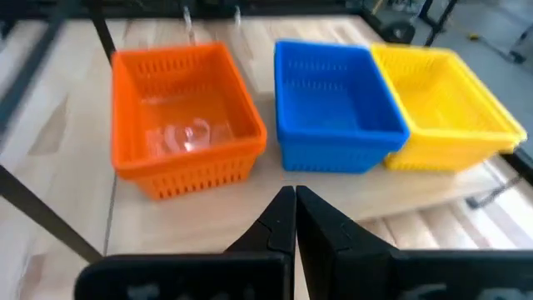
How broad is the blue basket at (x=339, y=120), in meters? 0.114 meters
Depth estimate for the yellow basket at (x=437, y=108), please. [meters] 0.348 meters
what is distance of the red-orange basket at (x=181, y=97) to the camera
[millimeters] 325 millimeters
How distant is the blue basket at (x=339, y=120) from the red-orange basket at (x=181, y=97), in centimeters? 19.1 centimeters
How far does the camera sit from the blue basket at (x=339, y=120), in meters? 0.323 meters
